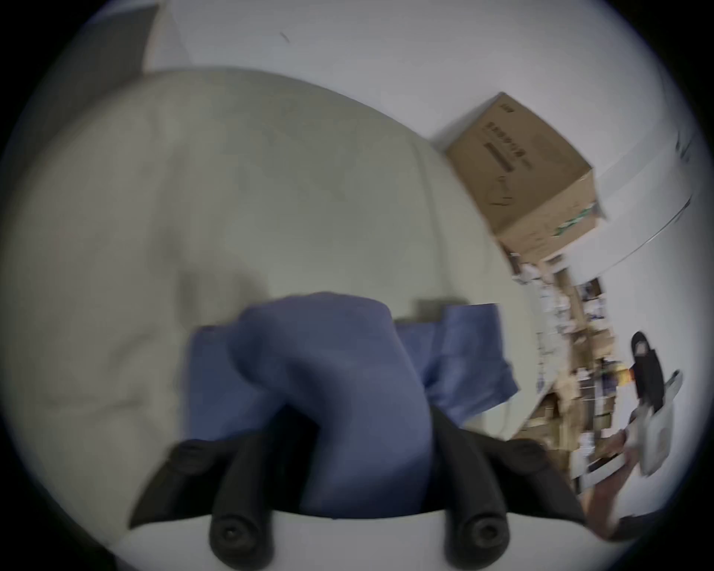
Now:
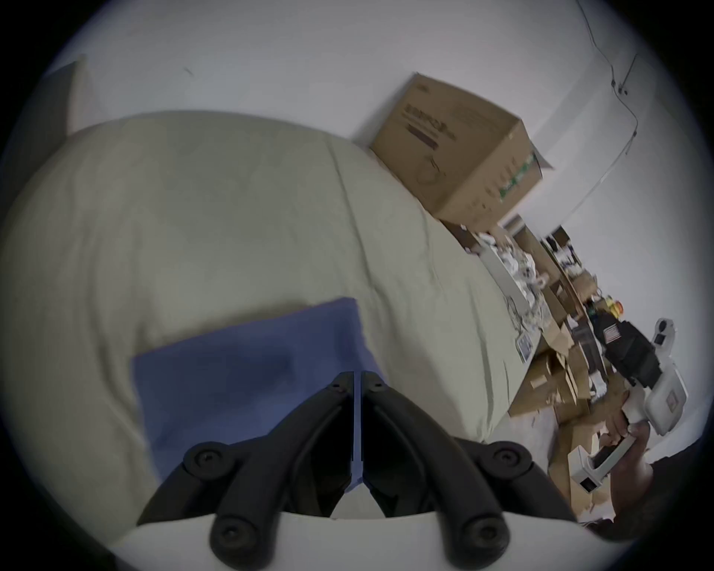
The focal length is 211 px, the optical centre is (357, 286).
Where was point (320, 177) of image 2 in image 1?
[410, 173]
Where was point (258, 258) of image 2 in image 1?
[368, 236]
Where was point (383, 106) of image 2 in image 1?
[466, 118]
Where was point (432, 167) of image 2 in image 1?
[503, 190]
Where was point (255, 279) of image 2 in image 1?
[366, 255]
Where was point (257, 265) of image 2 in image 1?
[367, 243]
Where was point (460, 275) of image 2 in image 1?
[509, 298]
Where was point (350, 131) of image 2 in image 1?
[430, 132]
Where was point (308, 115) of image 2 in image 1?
[395, 107]
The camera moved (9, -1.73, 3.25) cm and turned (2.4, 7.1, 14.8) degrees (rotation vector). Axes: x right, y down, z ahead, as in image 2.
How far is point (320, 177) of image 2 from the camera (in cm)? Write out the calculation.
In image 1: (410, 173)
Lens distortion: too large to triangulate
Depth ≈ 46.8 cm
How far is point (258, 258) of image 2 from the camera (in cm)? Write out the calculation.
In image 1: (368, 236)
Lens distortion: too large to triangulate
Depth ≈ 24.9 cm
